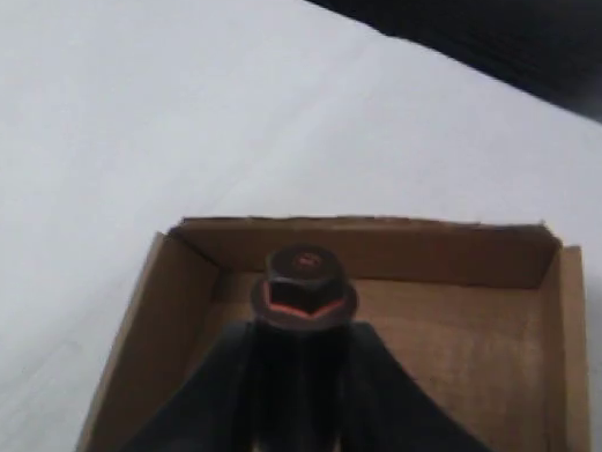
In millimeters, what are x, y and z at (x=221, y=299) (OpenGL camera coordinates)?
(-36, -33, -256)

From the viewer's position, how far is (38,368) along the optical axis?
278mm

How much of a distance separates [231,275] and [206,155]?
0.081 metres

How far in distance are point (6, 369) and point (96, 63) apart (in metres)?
0.206

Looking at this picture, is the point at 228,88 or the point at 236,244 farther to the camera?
the point at 228,88

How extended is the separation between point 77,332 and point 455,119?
0.676 ft

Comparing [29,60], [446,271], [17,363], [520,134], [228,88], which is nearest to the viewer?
[446,271]

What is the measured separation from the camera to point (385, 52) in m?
0.295

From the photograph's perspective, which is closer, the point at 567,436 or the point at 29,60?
the point at 567,436

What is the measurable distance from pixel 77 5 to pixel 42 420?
0.307 m

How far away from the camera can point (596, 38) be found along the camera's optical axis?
0.833ft

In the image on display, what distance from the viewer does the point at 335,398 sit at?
0.108 meters

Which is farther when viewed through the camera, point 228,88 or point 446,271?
point 228,88

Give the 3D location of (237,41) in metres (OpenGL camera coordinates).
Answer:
(-0.039, 0.113, -0.344)

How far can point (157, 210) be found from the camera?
0.982 feet

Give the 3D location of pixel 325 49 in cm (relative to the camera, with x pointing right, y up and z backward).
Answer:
(1.3, 9.8, -31.3)

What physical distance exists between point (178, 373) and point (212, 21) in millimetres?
227

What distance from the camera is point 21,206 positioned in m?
0.340

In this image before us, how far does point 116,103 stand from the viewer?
356mm

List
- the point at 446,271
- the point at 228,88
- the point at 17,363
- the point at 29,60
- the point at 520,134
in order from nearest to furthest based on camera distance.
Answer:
the point at 446,271
the point at 520,134
the point at 17,363
the point at 228,88
the point at 29,60

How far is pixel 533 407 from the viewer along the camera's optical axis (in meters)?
0.193

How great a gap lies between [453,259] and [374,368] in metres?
0.115

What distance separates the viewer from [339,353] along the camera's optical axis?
0.103m
